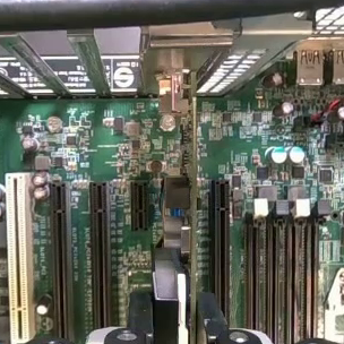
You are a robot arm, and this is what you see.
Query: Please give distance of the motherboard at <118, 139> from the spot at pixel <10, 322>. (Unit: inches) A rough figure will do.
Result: Roughly 4 in.
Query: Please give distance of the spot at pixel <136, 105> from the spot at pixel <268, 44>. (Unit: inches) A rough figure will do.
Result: Roughly 4 in.
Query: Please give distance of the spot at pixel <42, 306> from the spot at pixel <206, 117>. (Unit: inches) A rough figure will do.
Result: Roughly 5 in.
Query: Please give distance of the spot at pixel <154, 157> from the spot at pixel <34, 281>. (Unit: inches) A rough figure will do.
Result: Roughly 4 in.
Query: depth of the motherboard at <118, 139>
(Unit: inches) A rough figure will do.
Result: Roughly 9 in.
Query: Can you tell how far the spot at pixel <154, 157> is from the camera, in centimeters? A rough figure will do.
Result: Roughly 23 cm.
